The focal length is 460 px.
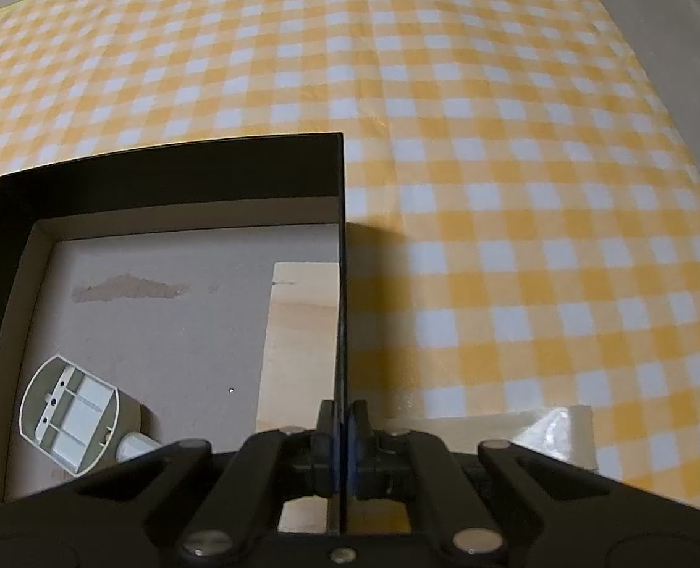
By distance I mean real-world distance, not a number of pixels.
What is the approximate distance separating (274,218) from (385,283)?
0.234ft

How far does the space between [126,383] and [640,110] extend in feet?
1.386

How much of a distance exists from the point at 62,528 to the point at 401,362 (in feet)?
0.617

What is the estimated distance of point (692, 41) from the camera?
369mm

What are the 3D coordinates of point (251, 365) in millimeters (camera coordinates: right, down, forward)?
(-49, 40, 224)

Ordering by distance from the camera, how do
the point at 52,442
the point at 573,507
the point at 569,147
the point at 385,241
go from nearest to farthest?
1. the point at 573,507
2. the point at 52,442
3. the point at 385,241
4. the point at 569,147

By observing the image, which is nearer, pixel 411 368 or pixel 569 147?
pixel 411 368

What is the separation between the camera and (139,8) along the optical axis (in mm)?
403

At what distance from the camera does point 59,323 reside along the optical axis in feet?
0.780

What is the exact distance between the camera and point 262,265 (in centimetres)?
24.8

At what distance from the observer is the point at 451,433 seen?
0.674 ft

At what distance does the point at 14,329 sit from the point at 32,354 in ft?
0.063

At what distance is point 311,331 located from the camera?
21.1 centimetres

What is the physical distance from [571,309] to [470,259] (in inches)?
2.51

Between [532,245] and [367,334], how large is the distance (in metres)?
0.110

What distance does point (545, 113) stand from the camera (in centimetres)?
30.1

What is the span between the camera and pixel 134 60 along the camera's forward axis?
357 mm

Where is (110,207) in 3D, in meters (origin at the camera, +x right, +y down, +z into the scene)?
(-0.139, -0.045, 0.239)

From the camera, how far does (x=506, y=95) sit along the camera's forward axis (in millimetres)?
308

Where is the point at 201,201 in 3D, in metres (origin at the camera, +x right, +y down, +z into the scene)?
(-0.081, -0.045, 0.239)

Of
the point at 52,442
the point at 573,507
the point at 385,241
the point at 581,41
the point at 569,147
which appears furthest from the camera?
the point at 581,41

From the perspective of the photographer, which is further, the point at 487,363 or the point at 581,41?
the point at 581,41

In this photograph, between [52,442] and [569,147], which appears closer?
[52,442]
